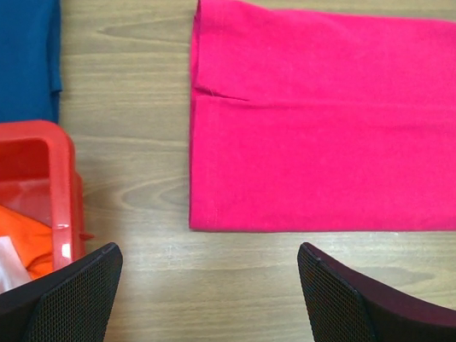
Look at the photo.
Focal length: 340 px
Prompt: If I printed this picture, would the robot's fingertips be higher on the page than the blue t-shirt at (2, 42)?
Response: no

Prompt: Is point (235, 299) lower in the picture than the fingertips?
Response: yes

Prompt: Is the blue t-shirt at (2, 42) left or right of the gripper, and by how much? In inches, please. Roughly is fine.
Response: left 7

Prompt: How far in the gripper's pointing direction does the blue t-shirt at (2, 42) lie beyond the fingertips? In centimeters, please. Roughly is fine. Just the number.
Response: 21

